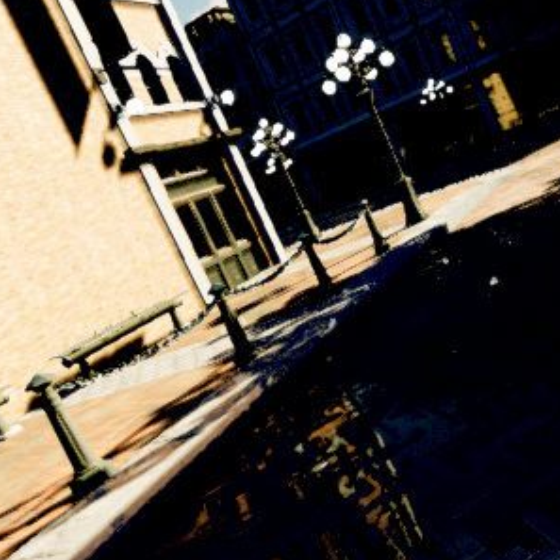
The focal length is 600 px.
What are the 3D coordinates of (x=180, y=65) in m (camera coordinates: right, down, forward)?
(-2.18, -5.06, 14.71)

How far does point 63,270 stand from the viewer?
10.7 metres

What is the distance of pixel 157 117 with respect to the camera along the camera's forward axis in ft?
44.4

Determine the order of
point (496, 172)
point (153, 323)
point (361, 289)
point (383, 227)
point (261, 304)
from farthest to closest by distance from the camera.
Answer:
1. point (496, 172)
2. point (383, 227)
3. point (153, 323)
4. point (261, 304)
5. point (361, 289)

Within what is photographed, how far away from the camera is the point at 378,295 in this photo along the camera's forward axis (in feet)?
22.6

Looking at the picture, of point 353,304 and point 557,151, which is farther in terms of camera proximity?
point 557,151

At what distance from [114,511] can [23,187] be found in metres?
7.75

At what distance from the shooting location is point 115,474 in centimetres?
475

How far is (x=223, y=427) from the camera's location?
4579mm

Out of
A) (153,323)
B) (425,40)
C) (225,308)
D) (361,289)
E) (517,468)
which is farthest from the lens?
(425,40)

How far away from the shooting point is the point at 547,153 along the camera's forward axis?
1445 centimetres

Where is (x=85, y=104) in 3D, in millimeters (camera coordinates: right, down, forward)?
(-3430, -3281, 12021)

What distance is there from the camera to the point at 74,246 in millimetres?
10973

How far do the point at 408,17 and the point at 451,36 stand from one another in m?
2.23

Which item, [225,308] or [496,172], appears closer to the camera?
[225,308]

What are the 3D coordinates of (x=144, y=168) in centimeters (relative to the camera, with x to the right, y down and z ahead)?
(-252, -223, 1259)

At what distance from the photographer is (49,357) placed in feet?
33.1

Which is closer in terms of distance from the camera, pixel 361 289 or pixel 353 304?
pixel 353 304

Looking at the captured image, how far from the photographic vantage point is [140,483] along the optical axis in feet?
14.1

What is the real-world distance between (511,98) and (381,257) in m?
20.2

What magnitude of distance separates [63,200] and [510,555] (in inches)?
403

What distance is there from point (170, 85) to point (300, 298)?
759cm

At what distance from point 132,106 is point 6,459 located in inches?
280
